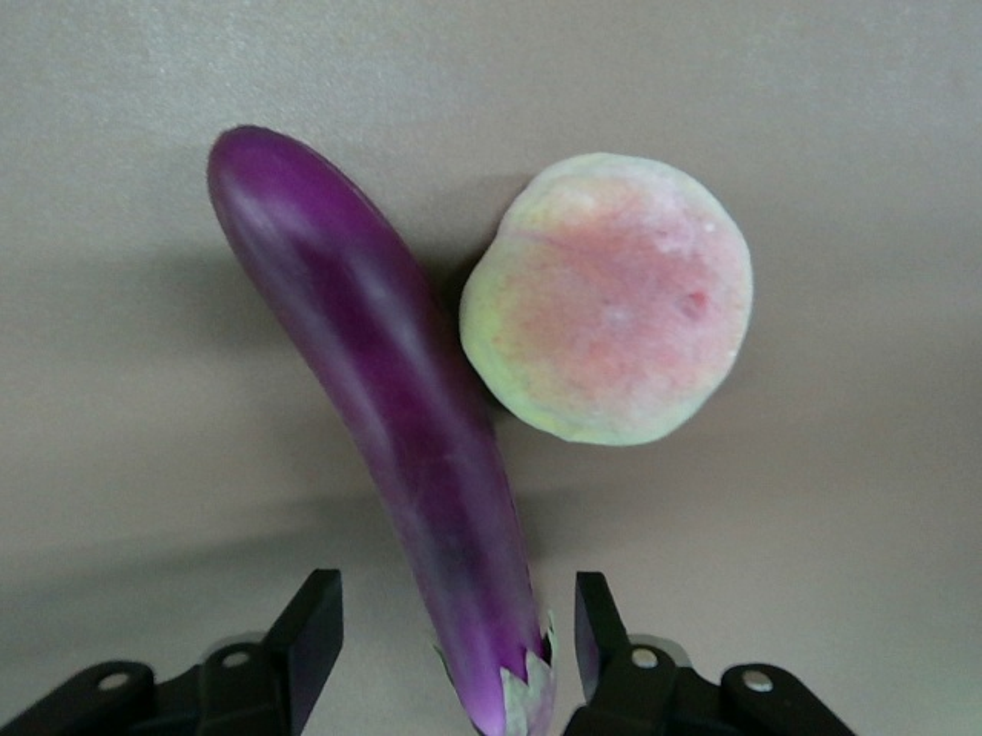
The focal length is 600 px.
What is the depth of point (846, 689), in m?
0.299
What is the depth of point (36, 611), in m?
0.182
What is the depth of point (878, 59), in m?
0.197
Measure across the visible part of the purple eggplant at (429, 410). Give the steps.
Actual span ≈ 3.6 cm
Edge pixels: (357, 447), (475, 387)
Span in the image = √((475 - 357)² + (447 - 387)²) = 132 px
